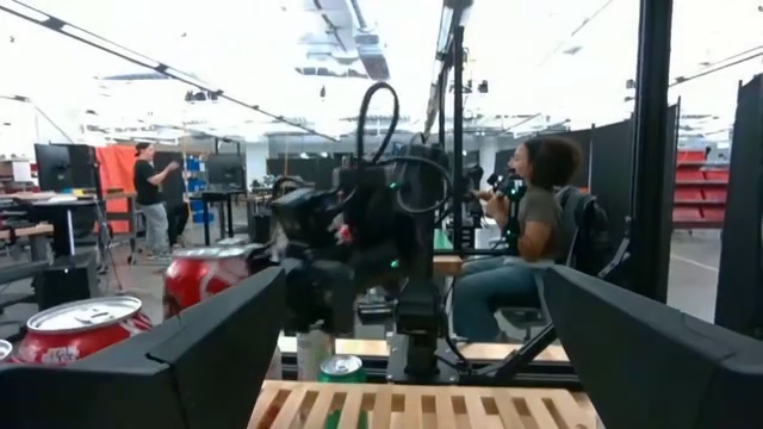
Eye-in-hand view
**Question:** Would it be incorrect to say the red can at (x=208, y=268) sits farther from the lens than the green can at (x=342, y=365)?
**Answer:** yes

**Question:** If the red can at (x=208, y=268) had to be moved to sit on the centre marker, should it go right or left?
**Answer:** right

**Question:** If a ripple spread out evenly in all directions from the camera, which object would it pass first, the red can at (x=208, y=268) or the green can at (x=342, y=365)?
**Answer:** the red can

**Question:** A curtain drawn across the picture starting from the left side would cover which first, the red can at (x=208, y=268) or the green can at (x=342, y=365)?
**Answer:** the red can

